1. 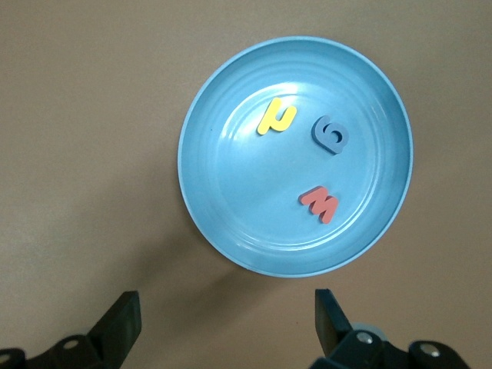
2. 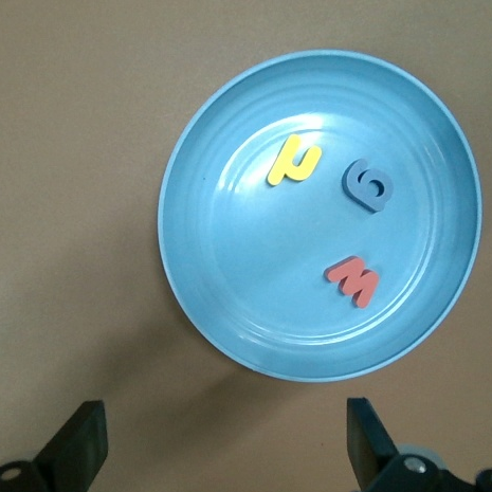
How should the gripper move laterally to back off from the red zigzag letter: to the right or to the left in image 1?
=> left
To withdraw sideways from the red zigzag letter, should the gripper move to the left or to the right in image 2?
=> left
